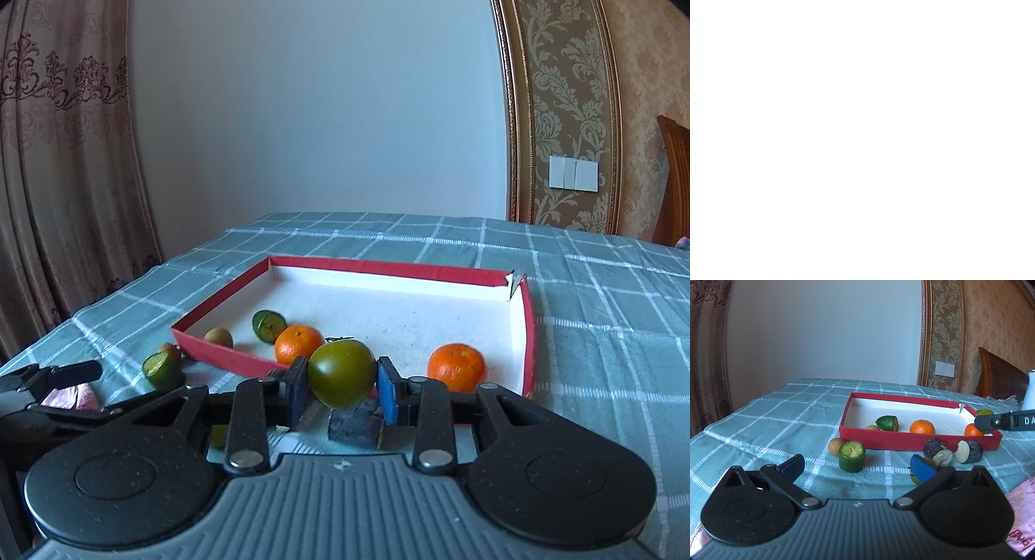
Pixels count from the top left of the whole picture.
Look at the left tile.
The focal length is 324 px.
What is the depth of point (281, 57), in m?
0.786
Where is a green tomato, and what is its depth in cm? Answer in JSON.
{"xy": [342, 373], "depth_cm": 13.1}
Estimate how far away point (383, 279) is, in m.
0.381
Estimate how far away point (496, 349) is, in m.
0.265
